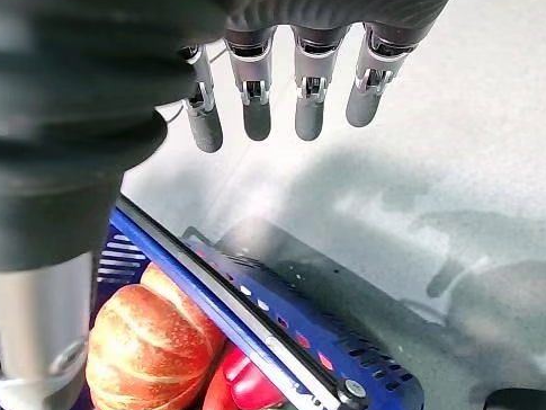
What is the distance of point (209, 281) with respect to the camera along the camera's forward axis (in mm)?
269

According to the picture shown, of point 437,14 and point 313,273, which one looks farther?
point 313,273

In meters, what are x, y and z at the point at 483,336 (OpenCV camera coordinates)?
(0.294, 0.184, 0.496)

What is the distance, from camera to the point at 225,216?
2.717 feet

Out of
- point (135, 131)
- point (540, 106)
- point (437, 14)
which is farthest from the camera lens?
point (540, 106)

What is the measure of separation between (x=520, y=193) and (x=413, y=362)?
0.967 ft

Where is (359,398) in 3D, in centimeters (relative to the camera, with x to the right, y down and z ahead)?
(4.9, 11.0, 20.1)

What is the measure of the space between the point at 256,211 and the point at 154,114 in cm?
71.7

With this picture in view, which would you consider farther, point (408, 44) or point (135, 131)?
point (408, 44)

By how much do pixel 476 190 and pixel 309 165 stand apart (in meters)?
0.31

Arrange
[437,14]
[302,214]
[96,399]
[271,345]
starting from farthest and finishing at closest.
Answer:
[302,214]
[96,399]
[271,345]
[437,14]

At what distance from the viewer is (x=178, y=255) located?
11.44 inches

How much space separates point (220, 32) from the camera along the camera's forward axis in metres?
0.07

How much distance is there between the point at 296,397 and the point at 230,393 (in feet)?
0.75

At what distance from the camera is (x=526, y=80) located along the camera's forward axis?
1.818 feet

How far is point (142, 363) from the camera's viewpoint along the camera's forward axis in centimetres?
38.6

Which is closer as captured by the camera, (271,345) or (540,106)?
(271,345)

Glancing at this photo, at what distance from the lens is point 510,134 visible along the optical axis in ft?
1.80

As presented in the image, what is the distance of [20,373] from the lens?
0.229 feet

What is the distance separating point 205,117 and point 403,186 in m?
0.51

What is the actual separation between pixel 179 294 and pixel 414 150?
0.45 m

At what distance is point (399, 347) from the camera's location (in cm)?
55.0

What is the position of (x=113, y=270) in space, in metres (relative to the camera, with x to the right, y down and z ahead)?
(-0.228, 0.094, 0.514)
